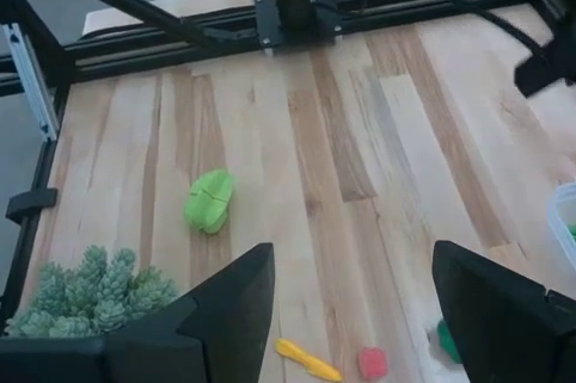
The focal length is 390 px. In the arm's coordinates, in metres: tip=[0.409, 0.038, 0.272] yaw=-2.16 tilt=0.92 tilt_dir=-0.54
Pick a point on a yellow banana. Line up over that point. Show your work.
Yellow banana: at (320, 370)
Going straight down, the gripper lands at: (349, 376)
Error right in the picture ≈ -0.025 m
Error up in the picture ≈ 0.004 m
Picture right, in the arm's axes = (cos(yaw), sin(yaw)) = (cos(-2.16), sin(-2.16)) = (-0.556, -0.831)
Picture up, in the arm's axes = (-sin(yaw), cos(yaw)) = (0.831, -0.556)
Move = error right × picture right + error up × picture up = -0.025 × (-0.556, -0.831) + 0.004 × (0.831, -0.556) = (0.017, 0.019) m
Target = tip + move = (0.409, 0.038) + (0.017, 0.019) = (0.426, 0.057) m
Length of the move = √(0.017² + 0.019²) = 0.025 m
Already lined up (within 0.02 m)? 0.025 ≥ 0.02, so no
